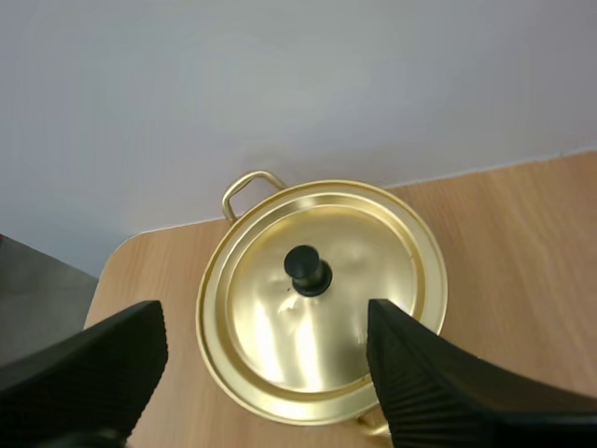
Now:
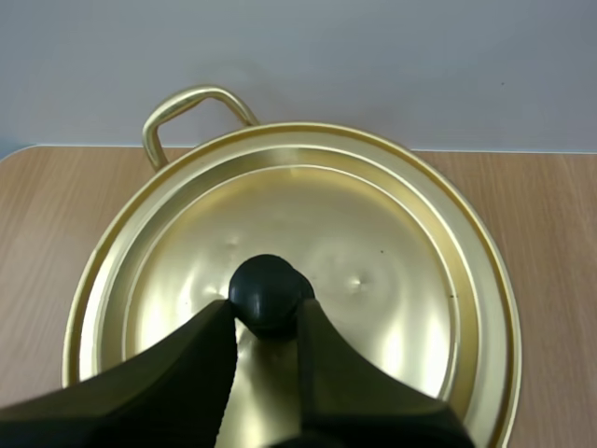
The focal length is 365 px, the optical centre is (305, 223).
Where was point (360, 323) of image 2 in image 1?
[359, 279]
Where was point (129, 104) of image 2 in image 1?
[204, 192]
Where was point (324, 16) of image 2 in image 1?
[312, 122]
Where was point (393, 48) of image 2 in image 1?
[355, 130]
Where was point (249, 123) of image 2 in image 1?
[282, 188]
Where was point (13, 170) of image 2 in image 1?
[127, 252]
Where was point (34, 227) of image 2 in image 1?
[147, 285]
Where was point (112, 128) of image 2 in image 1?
[192, 210]
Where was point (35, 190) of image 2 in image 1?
[144, 262]
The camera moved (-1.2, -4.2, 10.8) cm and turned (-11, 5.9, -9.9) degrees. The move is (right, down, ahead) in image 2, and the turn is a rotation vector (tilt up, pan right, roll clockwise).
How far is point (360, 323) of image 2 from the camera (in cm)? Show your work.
In image 1: (359, 279)
Lens distortion: small
Corrected for the turn = (359, 279) rotated by (11, -5.9, 9.9) degrees = (316, 214)
Disparity in y = 214 - 323 = -109 px
Pixels from centre = 214 - 223 = -9 px
Depth = (focal length × move down - pixels from centre × move ahead) / disparity = (365 × (-4.2) - (-9) × 10.8) / (-109) = (-1533 - (-97.2)) / (-109) = -1435.8 / (-109) = 13.2 cm
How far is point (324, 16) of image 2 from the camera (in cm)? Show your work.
In image 1: (312, 122)
Lens distortion: small
Corrected for the turn = (312, 122) rotated by (11, -5.9, 9.9) degrees = (299, 41)
Disparity in x = 299 - 324 = -25 px
Pixels from centre = 299 - 305 = -6 px
Depth = (focal length × move right - pixels from centre × move ahead) / disparity = (365 × (-1.2) - (-6) × 10.8) / (-25) = (-438 - (-64.8)) / (-25) = -373.2 / (-25) = 14.9 cm
